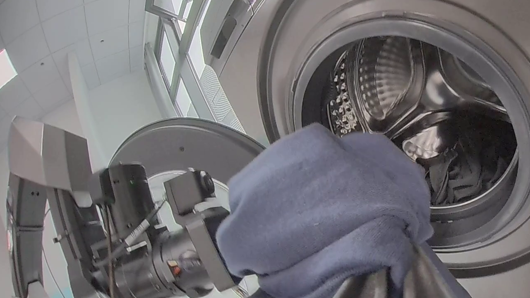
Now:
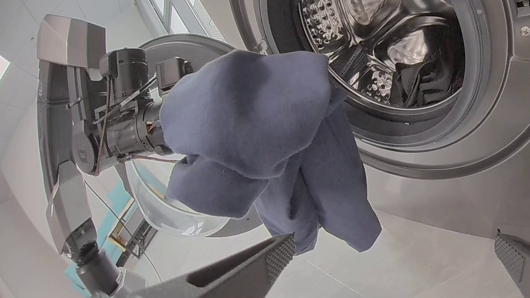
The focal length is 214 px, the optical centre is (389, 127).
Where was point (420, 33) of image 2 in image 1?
[435, 127]
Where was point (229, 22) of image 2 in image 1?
[253, 114]
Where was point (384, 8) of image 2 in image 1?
[401, 105]
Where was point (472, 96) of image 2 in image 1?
[523, 195]
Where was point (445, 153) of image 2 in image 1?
[489, 251]
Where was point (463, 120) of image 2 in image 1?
[511, 218]
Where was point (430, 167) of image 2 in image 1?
[470, 266]
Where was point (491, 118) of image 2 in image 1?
out of view
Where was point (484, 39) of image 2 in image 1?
out of view
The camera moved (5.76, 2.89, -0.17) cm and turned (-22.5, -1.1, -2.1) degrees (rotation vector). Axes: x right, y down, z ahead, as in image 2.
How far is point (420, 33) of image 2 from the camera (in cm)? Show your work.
Match in image 1: (435, 127)
Lens distortion: too large to triangulate
Estimated depth: about 48.7 cm
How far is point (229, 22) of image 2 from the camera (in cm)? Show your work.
Match in image 1: (253, 114)
Lens distortion: too large to triangulate
Estimated depth: about 31.2 cm
